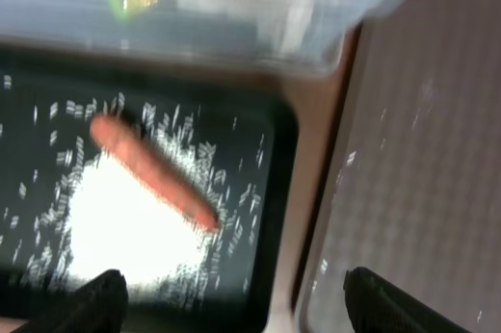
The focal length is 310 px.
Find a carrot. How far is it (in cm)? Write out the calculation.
Location: (151, 173)
Endpoints: (94, 119), (218, 224)
Apparent span = √((218 − 94)² + (224 − 119)²) = 162 px
True span ≈ 12.1 cm
Depth = focal length × true span / apparent span = 310 × 12.1 / 162 = 23.2 cm
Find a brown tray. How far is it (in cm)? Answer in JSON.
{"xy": [444, 165], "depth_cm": 26.7}
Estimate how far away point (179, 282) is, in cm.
25.5
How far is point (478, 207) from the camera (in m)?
0.27
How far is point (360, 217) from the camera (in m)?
0.26
